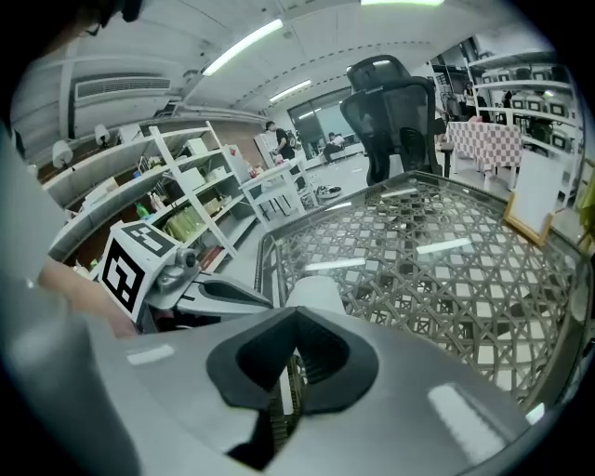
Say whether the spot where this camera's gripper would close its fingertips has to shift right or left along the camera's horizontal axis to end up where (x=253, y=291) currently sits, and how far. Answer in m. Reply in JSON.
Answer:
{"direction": "left", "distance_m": 0.050}

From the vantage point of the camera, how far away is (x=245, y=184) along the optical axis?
1.441 meters

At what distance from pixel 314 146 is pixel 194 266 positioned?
221.08 inches

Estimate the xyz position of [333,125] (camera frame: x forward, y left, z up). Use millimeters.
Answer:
(4025, -1326, 3956)

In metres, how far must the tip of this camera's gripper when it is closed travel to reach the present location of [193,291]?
0.109

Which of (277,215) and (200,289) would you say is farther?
(277,215)

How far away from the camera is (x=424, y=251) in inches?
7.64

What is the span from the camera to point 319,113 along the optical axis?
3.821 meters

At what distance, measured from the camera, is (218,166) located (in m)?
2.169

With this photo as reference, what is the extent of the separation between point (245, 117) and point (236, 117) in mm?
391

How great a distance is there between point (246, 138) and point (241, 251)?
3.865 m

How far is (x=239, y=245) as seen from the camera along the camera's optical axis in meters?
2.169

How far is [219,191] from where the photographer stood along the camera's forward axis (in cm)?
236.8

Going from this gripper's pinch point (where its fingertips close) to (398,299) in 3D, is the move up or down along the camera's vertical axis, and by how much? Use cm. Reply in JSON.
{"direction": "down", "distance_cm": 3.3}

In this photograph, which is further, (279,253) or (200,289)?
(279,253)

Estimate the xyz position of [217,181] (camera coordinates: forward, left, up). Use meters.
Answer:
(1.836, 1.158, 0.851)

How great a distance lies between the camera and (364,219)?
335 mm

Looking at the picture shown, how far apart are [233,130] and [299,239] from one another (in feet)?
14.976

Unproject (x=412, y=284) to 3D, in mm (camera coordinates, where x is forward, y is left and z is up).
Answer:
(167, -173, -68)

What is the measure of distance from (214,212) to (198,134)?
1370 millimetres

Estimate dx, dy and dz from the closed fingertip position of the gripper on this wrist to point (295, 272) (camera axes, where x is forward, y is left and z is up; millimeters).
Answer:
(183, -7, -18)

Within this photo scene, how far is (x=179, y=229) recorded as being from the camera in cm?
130.2

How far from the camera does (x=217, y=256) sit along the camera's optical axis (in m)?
1.778

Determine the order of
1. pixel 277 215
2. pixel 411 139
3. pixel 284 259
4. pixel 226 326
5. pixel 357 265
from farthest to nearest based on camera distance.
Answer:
1. pixel 277 215
2. pixel 411 139
3. pixel 284 259
4. pixel 357 265
5. pixel 226 326

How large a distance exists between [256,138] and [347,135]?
3193 millimetres

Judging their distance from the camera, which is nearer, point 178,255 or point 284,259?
point 178,255

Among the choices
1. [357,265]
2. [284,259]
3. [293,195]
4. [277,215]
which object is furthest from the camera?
[277,215]
